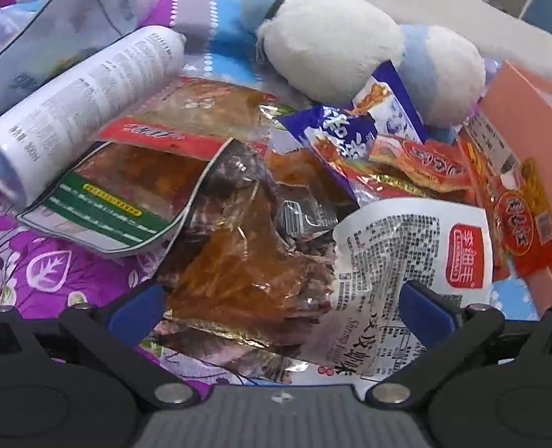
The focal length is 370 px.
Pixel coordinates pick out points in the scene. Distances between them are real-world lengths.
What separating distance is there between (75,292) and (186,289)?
0.06m

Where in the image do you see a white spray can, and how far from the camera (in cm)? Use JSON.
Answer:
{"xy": [87, 106], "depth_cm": 21.6}

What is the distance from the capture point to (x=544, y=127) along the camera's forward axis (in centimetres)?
23.6

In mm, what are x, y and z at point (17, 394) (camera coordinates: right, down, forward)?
(-49, 33, 51)

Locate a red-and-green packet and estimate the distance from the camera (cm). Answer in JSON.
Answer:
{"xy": [137, 184], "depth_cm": 22.0}

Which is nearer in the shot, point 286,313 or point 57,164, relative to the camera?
point 286,313

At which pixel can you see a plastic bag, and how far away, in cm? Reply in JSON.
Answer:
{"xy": [14, 51], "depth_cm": 17.5}

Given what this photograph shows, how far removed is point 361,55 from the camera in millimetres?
285

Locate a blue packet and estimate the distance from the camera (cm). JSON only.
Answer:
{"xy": [348, 125], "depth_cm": 25.9}

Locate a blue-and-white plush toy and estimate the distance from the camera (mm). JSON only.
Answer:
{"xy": [333, 42], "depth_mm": 285}

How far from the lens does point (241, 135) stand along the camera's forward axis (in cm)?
26.9

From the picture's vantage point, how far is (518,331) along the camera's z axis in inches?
3.16

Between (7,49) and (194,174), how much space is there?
15.6 cm

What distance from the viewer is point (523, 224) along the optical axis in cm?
25.8

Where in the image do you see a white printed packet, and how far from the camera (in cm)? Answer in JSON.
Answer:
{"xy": [412, 243], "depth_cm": 16.7}

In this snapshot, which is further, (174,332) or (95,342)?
(174,332)

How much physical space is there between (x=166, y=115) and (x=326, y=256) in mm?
168

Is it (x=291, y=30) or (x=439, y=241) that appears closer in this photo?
(x=439, y=241)

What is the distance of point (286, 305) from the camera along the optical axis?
0.16 metres

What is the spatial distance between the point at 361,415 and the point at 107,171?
0.22 m

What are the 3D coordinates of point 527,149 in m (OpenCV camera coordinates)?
(0.214, -0.060, 0.257)

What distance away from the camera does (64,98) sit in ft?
0.66

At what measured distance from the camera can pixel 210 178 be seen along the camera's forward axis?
167 mm
